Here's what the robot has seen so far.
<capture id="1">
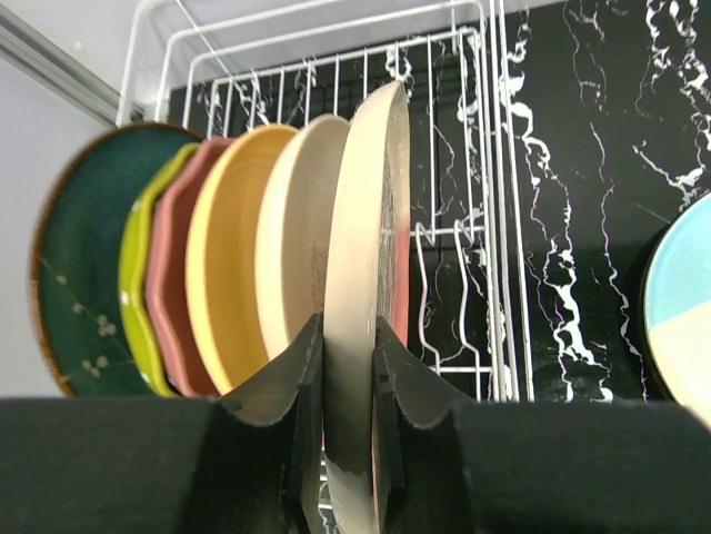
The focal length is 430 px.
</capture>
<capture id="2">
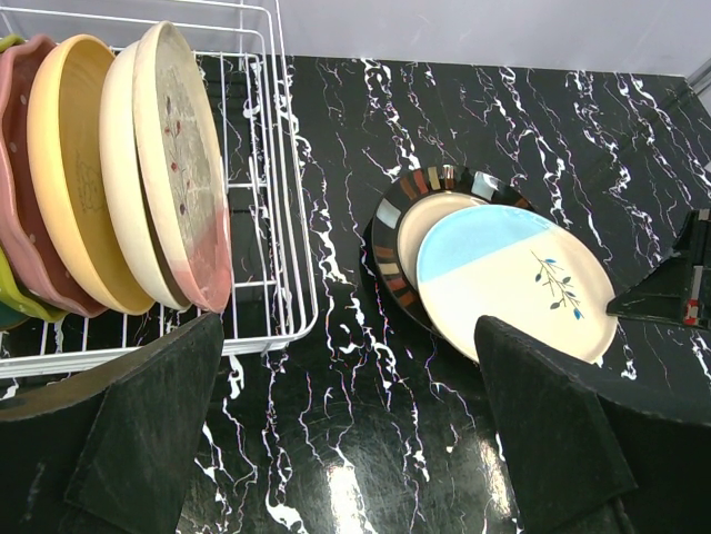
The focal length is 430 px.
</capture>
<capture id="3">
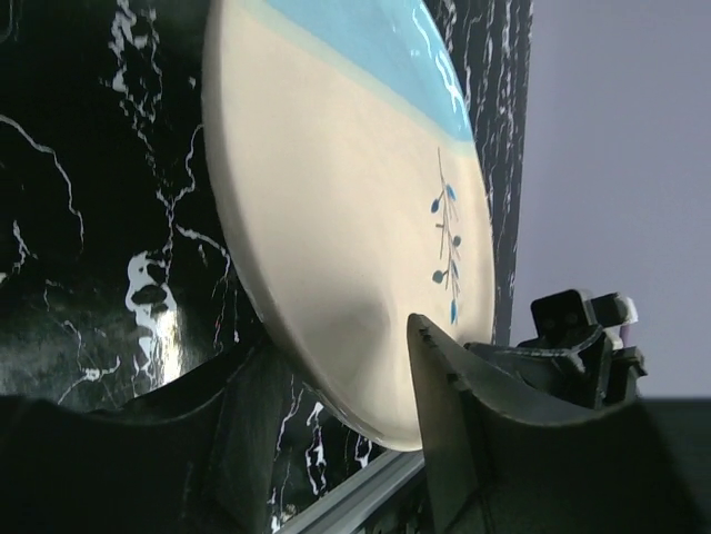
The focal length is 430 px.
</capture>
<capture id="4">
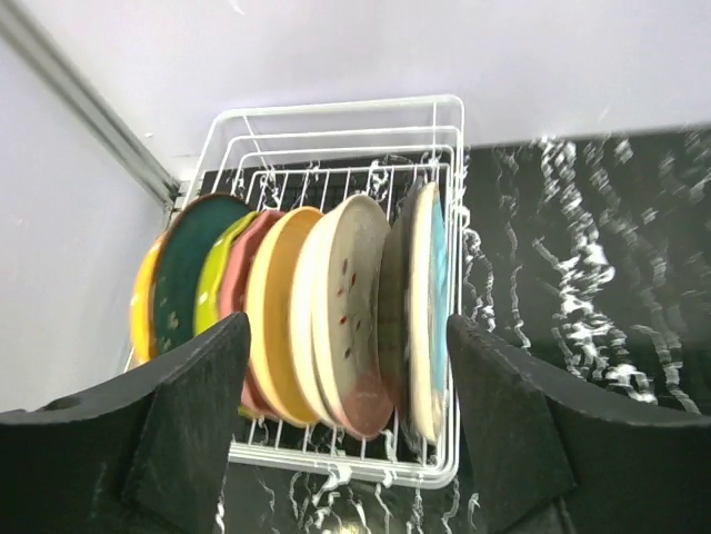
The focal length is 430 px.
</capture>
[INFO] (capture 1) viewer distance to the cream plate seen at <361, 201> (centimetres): 11.9
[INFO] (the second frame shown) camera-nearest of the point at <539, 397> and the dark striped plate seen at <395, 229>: point at <539, 397>
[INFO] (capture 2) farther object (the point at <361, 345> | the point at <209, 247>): point at <361, 345>
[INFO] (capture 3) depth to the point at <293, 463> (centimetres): 31.2
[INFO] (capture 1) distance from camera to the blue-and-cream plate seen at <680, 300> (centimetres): 28.4
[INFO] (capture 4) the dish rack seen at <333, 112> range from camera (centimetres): 55.2
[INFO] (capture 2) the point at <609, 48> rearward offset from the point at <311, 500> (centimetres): 31.1
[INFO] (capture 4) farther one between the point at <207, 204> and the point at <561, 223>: point at <561, 223>
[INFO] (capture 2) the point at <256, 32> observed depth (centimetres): 50.9
